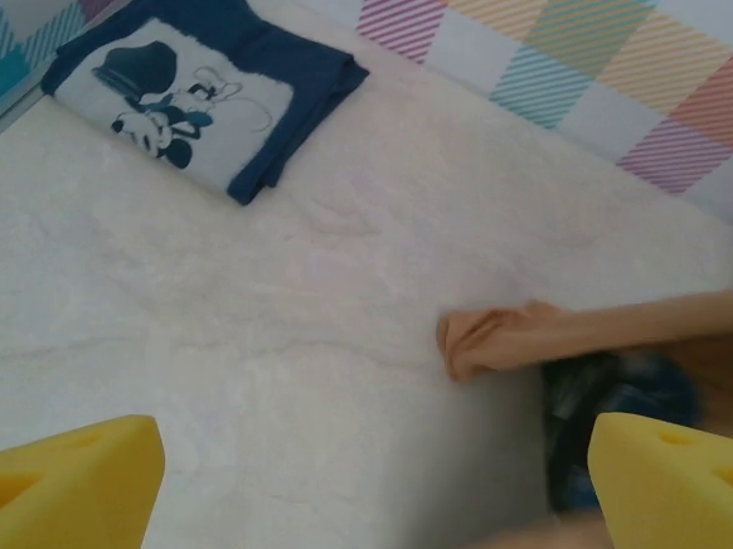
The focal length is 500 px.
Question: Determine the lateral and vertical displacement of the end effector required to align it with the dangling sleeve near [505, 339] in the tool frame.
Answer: right by 9.7 cm / down by 14.1 cm

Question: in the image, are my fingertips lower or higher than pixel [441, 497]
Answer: higher

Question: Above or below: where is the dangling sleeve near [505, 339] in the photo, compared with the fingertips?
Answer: above

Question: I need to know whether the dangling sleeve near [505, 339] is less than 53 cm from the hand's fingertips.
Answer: yes

